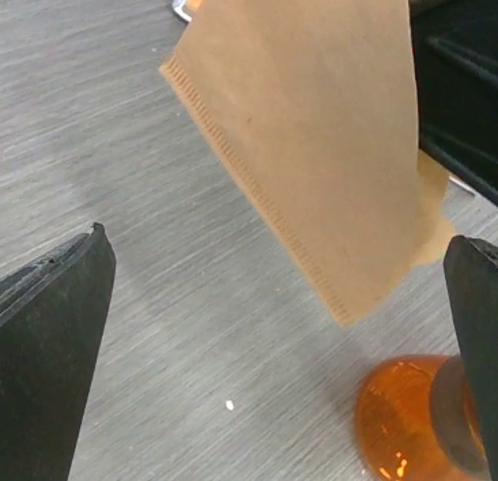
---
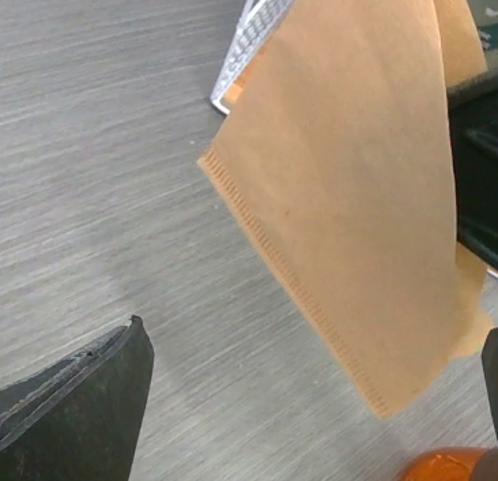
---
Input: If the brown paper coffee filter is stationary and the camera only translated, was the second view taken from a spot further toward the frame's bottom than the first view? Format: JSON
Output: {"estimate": "no"}
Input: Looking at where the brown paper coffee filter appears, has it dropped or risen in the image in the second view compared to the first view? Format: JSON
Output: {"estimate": "dropped"}
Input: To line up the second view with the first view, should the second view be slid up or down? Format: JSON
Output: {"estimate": "up"}
